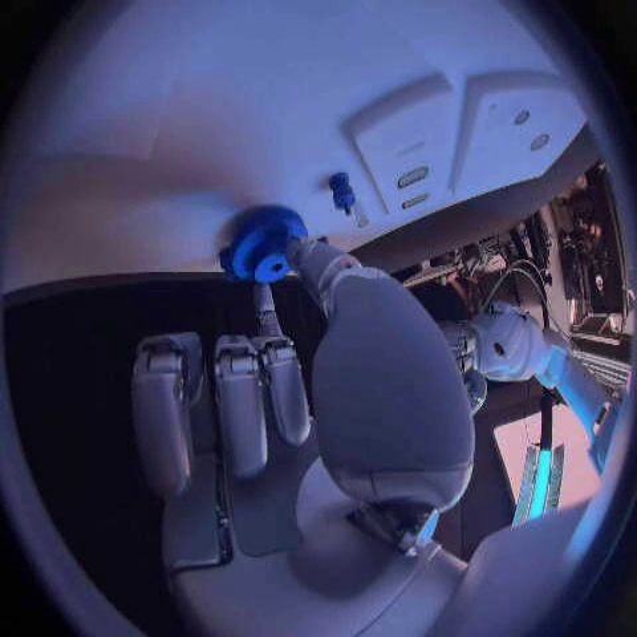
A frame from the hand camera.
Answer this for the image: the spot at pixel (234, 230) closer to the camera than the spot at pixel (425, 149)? no
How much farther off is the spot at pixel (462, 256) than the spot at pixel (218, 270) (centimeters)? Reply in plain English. I'd say 87.7cm.
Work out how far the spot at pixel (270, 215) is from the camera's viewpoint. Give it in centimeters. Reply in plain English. 10.4cm.
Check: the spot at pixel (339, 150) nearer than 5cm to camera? no
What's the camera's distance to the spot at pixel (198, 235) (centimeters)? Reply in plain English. It's 10.2cm away.
